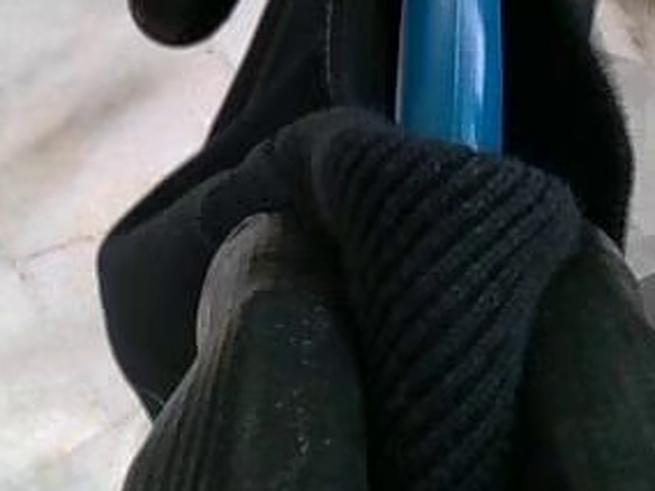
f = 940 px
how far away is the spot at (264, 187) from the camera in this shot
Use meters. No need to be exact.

0.09

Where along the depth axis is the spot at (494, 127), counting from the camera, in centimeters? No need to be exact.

10

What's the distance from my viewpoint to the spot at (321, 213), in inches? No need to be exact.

3

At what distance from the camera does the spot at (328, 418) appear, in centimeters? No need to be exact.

6

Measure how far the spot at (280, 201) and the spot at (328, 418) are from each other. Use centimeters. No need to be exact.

3

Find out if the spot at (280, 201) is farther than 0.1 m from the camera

no

